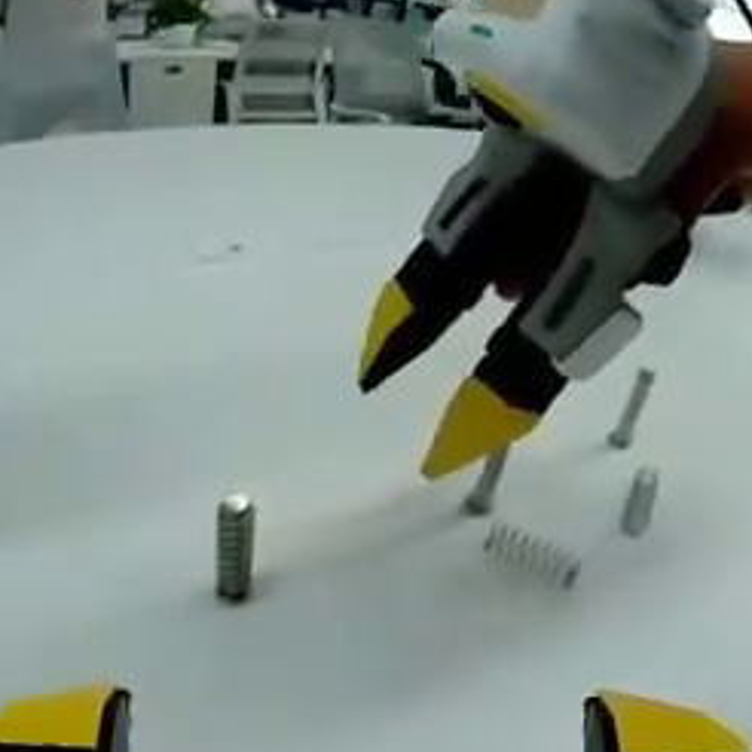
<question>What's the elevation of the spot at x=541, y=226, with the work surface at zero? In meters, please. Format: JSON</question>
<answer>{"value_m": 0.172}</answer>
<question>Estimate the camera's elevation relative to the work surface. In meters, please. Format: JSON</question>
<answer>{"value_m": 0.239}</answer>
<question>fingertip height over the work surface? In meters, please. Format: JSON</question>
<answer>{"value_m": 0.127}</answer>
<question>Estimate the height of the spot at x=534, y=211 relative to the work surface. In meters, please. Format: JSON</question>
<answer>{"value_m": 0.178}</answer>
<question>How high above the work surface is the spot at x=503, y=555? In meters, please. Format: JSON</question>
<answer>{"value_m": 0.000}</answer>
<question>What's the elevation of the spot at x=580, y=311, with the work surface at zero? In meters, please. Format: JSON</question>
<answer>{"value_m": 0.159}</answer>
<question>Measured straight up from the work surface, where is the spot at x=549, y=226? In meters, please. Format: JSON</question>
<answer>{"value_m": 0.173}</answer>
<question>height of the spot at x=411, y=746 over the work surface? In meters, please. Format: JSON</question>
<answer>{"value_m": 0.000}</answer>
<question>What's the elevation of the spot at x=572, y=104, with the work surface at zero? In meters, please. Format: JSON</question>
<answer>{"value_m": 0.225}</answer>
